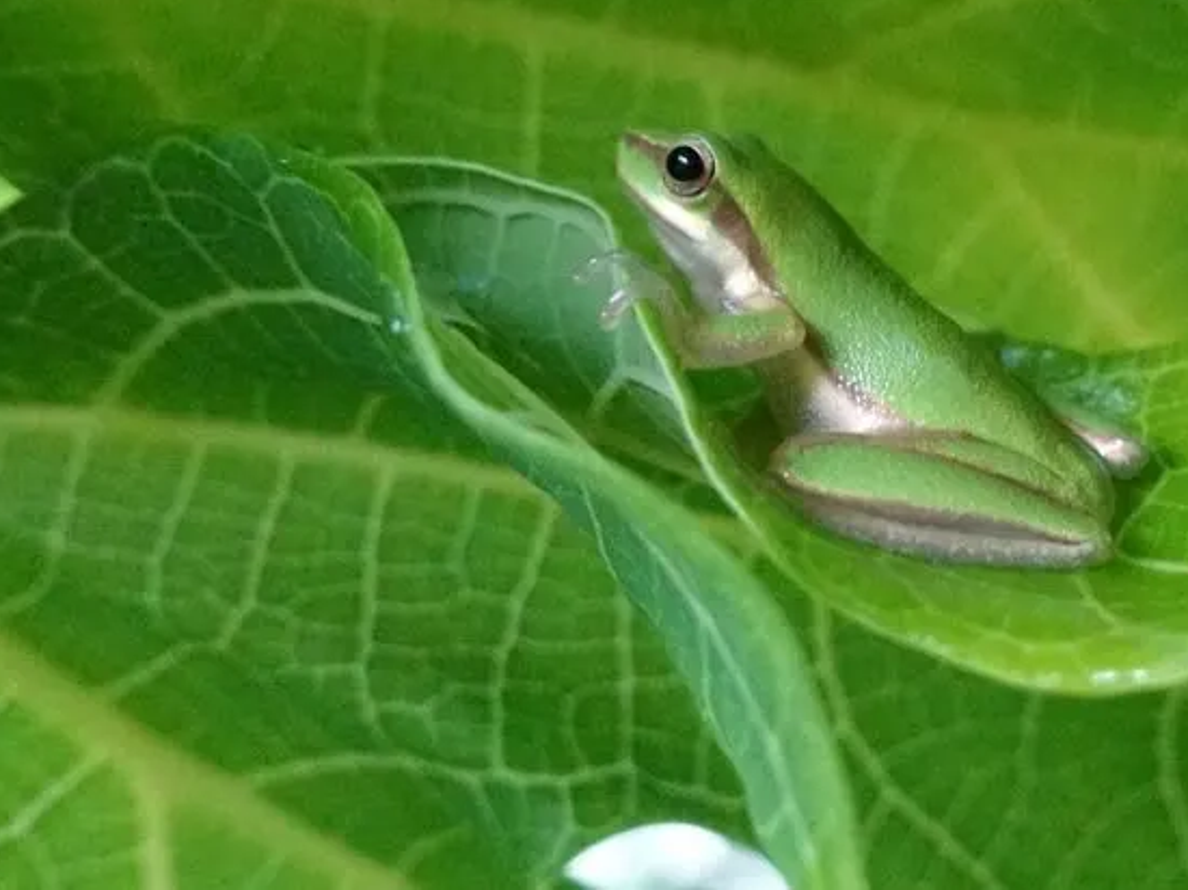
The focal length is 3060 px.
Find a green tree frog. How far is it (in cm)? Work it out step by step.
Position in the image: (865, 372)
Opposite edges: (618, 156), (1094, 562)
Span in pixels = sqrt((1094 - 618)^2 + (562 - 156)^2) = 626 px
Actual span: about 2.4 cm
Distance = focal length * actual span / span in pixels = 3060 * 2.4 / 626 = 11.7 cm
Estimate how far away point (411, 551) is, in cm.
11.3
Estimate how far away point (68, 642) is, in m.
0.11
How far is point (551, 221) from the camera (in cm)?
10.7
